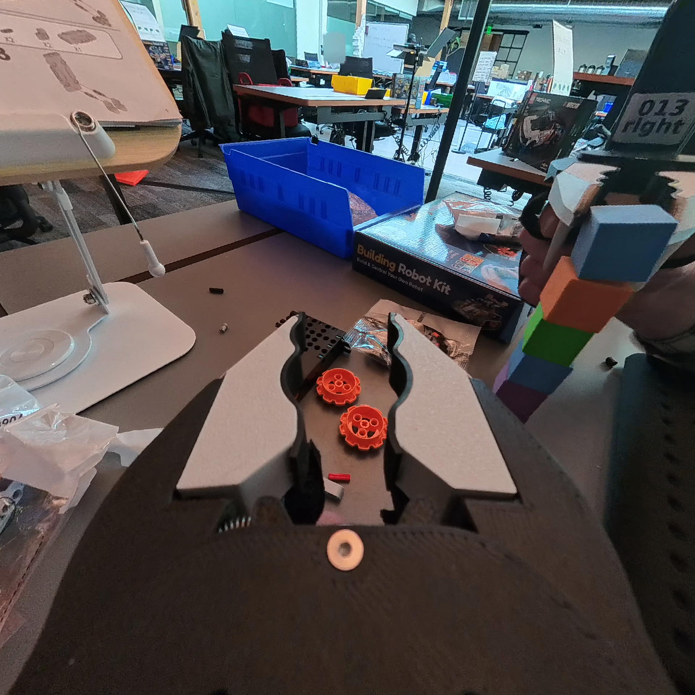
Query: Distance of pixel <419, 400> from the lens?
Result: 3.3 in
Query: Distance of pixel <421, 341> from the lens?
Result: 4.4 in
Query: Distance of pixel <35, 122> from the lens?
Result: 6.3 in
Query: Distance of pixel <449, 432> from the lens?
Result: 2.9 in
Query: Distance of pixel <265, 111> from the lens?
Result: 90.6 in
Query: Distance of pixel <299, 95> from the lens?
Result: 77.8 in
